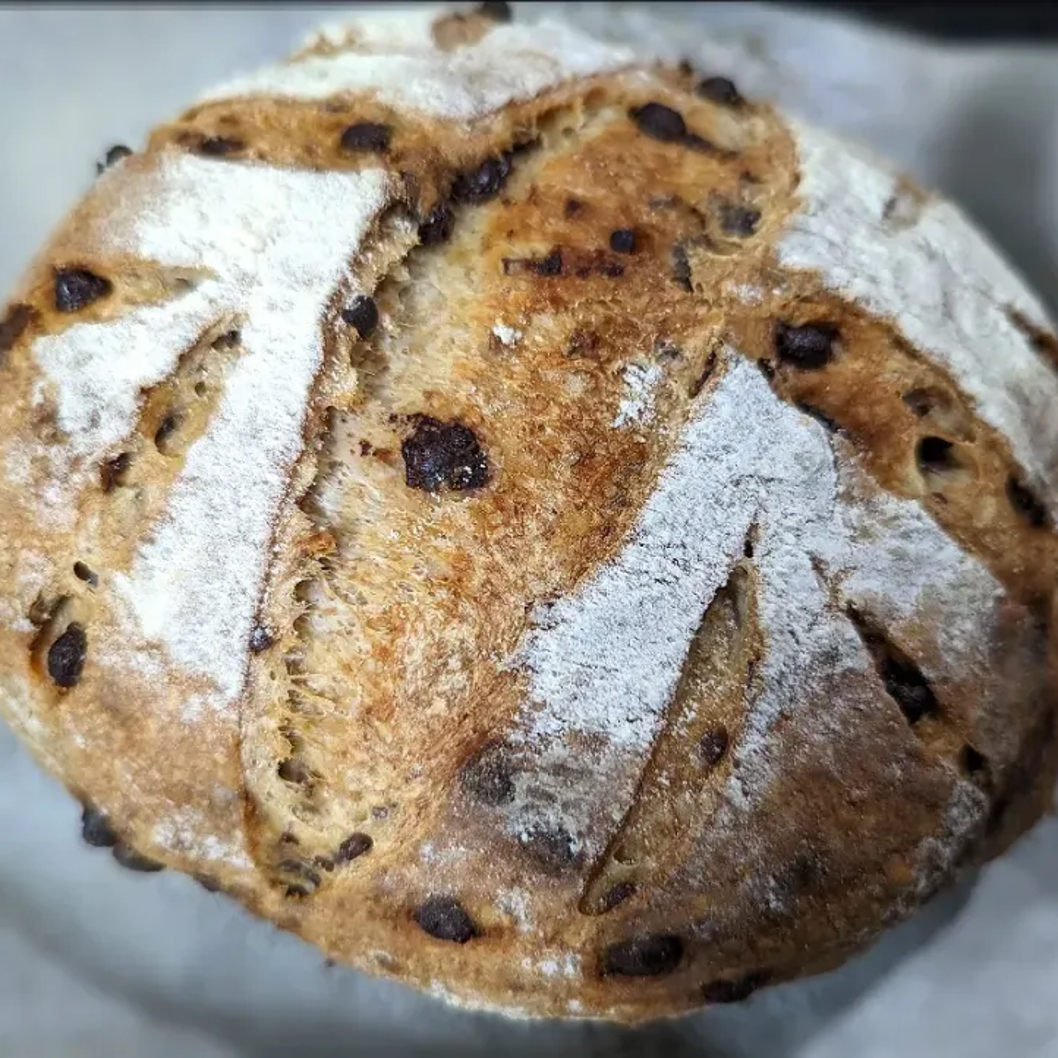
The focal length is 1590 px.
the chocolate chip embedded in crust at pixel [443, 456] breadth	0.5 inches
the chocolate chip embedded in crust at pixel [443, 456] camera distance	10.9 inches
